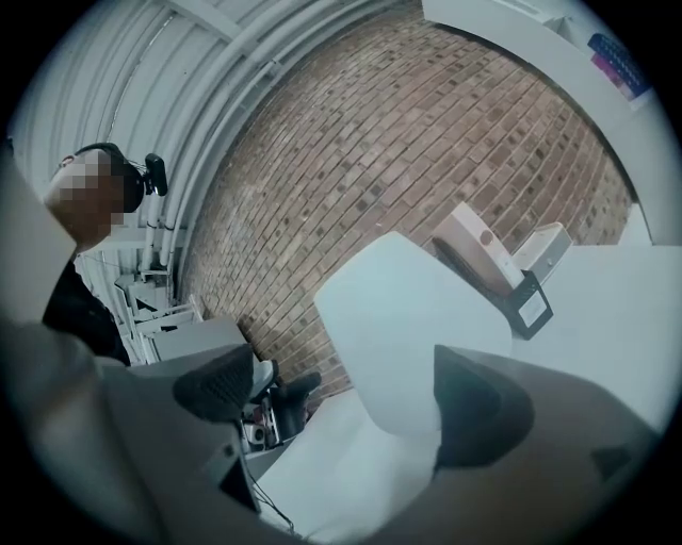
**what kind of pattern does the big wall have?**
it's a brick pattern, with rows of brownish bricks and some darker ones scattered through.

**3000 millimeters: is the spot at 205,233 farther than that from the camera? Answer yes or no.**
No.

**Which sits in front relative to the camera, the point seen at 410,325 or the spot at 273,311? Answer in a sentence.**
Out of the point seen at 410,325 and the spot at 273,311, closest to the camera is the point seen at 410,325.

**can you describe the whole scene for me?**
it's a fisheye view of an indoor space with a brick wall, white pipes and a pale ribbed surface. a person with a blurred-out face and something dark strapped to their head is on the left, and there are white surfaces with a few box-like items on the right. two dark gripper tips stick into view near the bottom.

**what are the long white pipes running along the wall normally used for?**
pipes like that normally carry things like water, air or cables through a building.

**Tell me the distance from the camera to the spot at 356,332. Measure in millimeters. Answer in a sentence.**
Relative to the camera, the spot at 356,332 sits at a depth of 154 millimeters.

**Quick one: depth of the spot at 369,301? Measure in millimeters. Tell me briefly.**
The spot at 369,301 is at a depth of 151 millimeters.

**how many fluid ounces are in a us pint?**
there are 16 us fluid ounces in a us pint.

